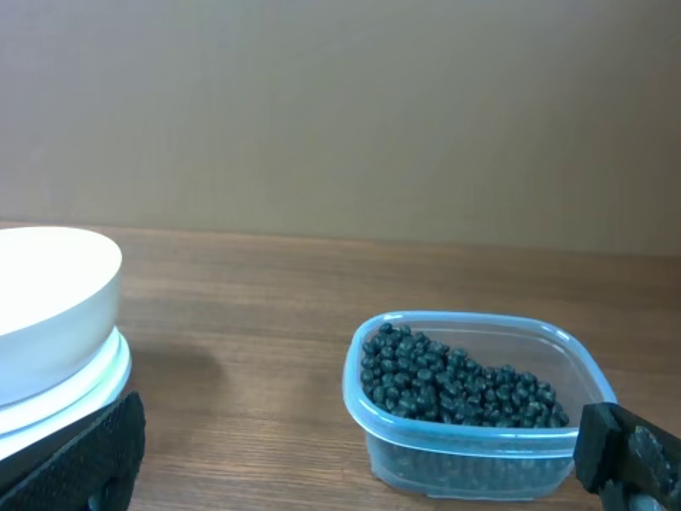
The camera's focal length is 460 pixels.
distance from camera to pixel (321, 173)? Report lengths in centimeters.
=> 60.4 cm
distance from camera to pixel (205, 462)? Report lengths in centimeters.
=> 30.9 cm
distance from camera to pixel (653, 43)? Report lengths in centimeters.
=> 50.0 cm
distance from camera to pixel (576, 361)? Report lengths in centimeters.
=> 29.8 cm
